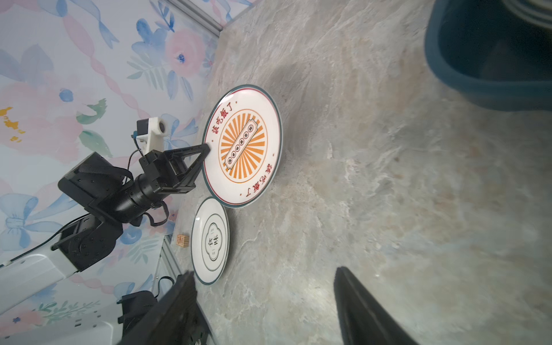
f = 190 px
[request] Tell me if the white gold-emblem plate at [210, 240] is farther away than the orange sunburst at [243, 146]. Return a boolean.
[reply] true
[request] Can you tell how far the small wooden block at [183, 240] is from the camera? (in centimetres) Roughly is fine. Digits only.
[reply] 57
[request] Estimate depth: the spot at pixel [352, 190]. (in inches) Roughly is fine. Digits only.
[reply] 9
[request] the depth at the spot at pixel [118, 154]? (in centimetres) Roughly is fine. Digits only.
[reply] 60
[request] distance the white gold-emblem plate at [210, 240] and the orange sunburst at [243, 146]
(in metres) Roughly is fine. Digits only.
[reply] 0.26
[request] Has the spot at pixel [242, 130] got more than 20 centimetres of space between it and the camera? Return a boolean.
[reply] true
